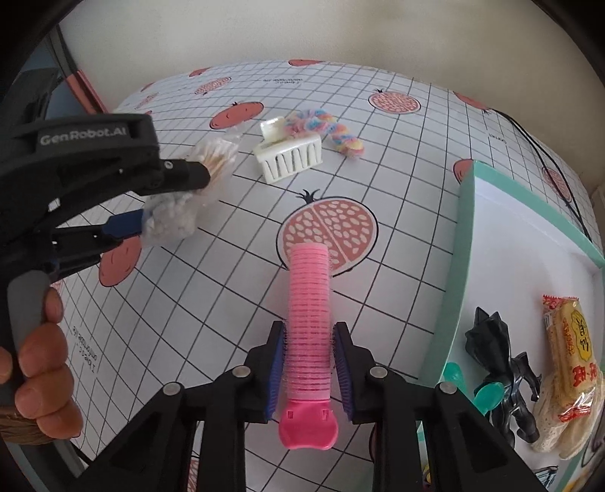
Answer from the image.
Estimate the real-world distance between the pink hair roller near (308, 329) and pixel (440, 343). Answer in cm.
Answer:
Approximately 7.3 cm
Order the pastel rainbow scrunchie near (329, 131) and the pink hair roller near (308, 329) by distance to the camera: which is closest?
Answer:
The pink hair roller
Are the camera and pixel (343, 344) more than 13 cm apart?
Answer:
No
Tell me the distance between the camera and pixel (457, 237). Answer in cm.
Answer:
Approximately 13.9 cm
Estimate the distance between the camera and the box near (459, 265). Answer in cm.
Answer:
Approximately 12.0 cm
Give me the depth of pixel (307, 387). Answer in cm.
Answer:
Approximately 10.3 cm
